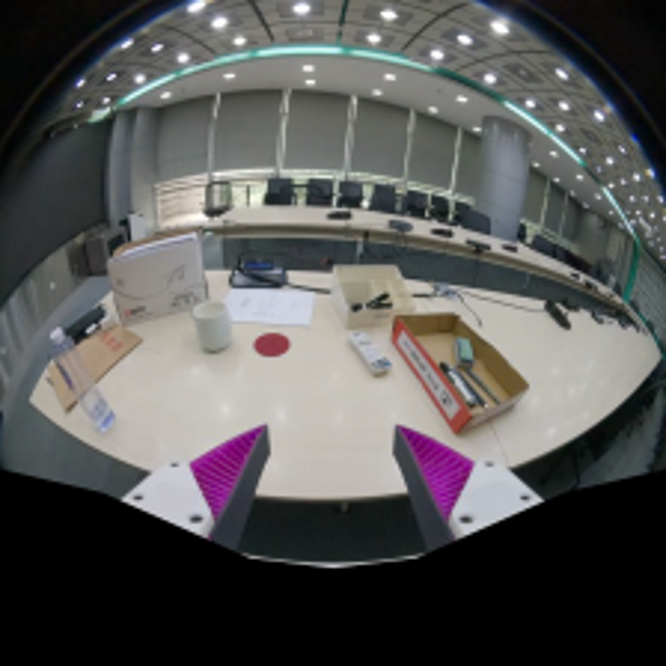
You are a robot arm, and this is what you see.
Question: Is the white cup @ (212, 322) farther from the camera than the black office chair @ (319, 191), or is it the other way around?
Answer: The black office chair.

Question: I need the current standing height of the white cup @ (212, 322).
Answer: 101 millimetres.

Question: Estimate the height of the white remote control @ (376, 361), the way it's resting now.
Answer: 28 millimetres.

